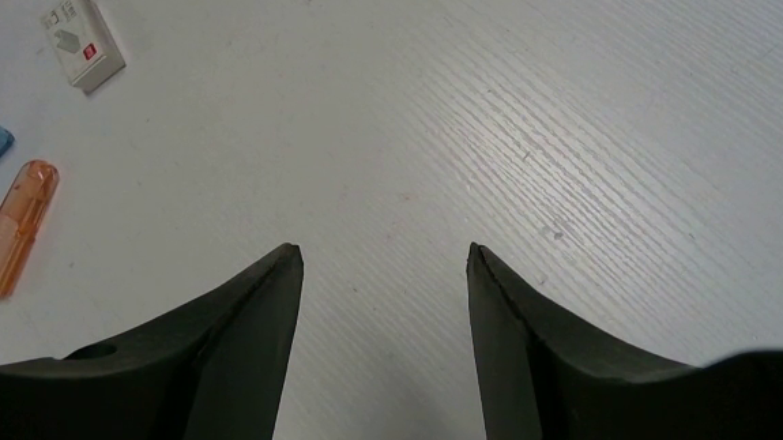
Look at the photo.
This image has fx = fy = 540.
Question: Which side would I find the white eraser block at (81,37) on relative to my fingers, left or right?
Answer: left

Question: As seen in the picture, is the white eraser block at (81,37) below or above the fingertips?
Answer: Above

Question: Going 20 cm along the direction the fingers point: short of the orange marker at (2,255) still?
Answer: No

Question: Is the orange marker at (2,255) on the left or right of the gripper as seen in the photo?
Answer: left

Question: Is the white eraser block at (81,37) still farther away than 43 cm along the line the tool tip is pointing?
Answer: No

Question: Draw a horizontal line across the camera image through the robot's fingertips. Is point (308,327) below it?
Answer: Yes

